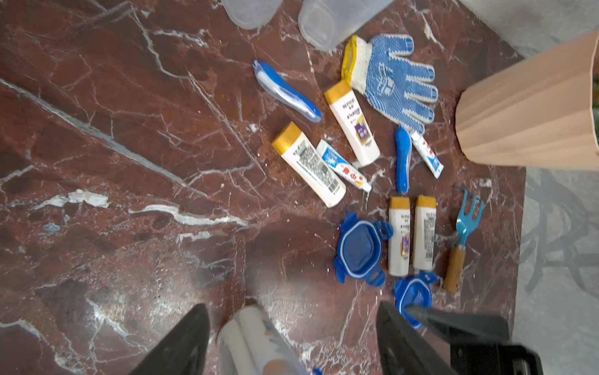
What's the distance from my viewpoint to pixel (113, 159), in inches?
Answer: 9.0 inches
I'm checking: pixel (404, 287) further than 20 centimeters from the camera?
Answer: yes
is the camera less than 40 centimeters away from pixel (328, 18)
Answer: yes
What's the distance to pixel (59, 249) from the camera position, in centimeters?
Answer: 21.2 centimeters
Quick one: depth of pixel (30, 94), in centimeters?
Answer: 20.0 centimeters
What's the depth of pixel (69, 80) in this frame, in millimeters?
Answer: 212 millimeters
